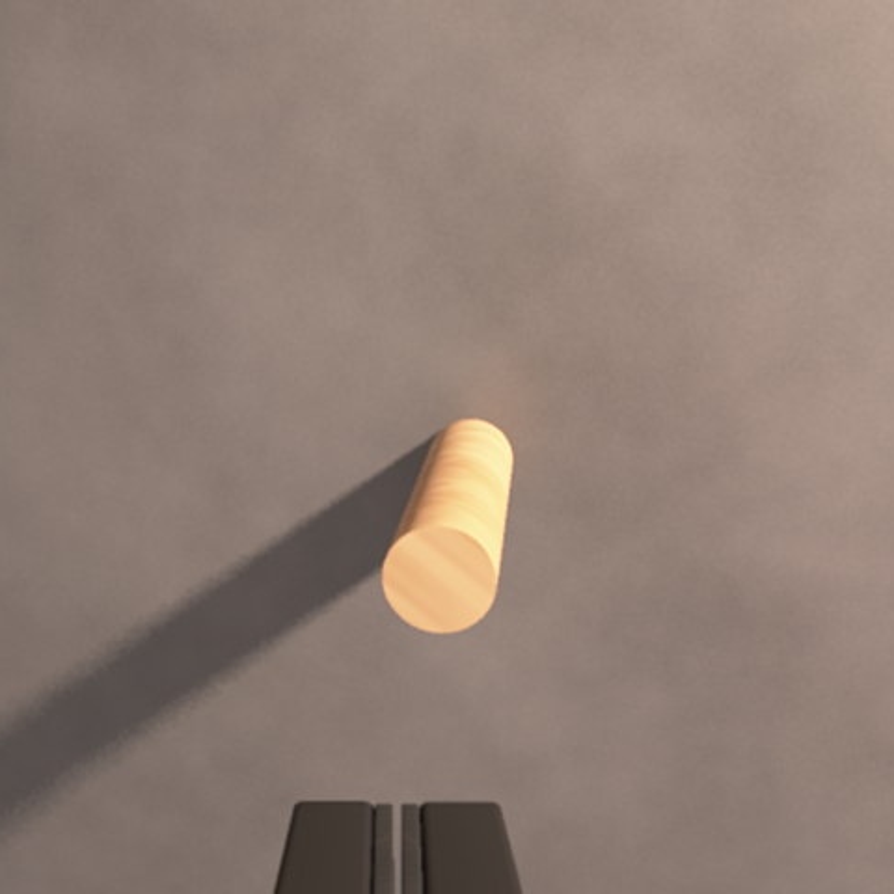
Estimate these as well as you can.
> In this image, is the spot at pixel (654, 226) less than 25 cm from the tips of the fingers? (yes/no)
yes
> how far forward along the gripper's pointing direction is the cylinder relative to the finger tips
(in cm) Roughly is fine.
approximately 8 cm
> In the wrist camera image, what side-to-side and up-down translation aligns the tool tip with the spot at pixel (325, 21)? (in cm) Roughly is fine.
left 2 cm, then up 9 cm
> The cylinder sits on which side of the fingers, left or right?
right
> What's the straight-line gap from fingertip to the spot at pixel (528, 477)? (in cm) Roughly is fine.
approximately 16 cm
> How far is the spot at pixel (325, 21) from where the picture was taken? (in cm) Roughly is fine.
approximately 25 cm
